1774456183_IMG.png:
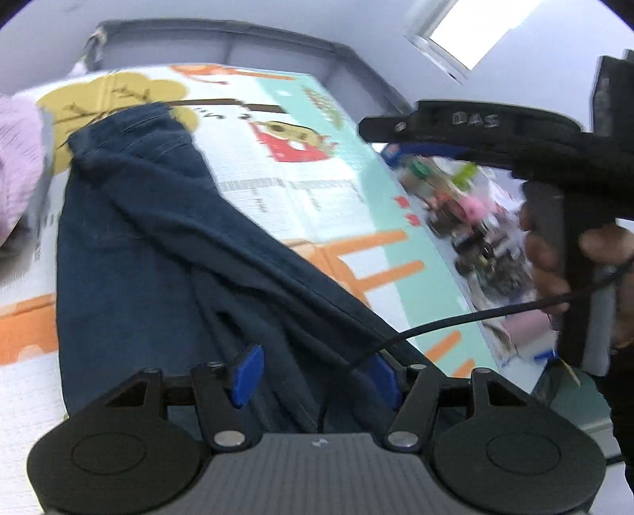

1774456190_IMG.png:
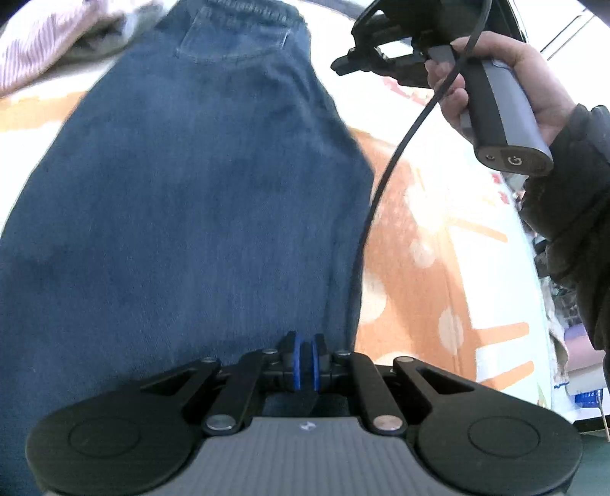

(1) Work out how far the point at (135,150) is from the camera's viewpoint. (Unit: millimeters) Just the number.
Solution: 195
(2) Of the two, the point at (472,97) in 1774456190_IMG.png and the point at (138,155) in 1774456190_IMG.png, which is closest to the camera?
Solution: point at (472,97) in 1774456190_IMG.png
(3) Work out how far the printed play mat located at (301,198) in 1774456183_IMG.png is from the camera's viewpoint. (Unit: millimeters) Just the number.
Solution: 484
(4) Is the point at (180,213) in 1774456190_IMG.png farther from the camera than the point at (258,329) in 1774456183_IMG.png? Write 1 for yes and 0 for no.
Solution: 0
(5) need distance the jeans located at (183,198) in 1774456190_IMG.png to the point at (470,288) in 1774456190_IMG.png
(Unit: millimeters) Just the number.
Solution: 339
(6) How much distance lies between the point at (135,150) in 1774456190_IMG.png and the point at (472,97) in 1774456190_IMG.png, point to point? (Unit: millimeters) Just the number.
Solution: 266
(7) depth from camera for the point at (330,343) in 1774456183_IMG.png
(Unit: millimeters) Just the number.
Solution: 345
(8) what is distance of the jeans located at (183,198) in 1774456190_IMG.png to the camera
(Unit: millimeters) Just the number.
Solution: 201
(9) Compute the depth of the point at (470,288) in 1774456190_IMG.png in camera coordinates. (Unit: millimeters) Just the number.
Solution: 324
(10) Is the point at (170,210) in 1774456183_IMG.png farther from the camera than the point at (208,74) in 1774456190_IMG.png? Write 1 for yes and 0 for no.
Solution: 1
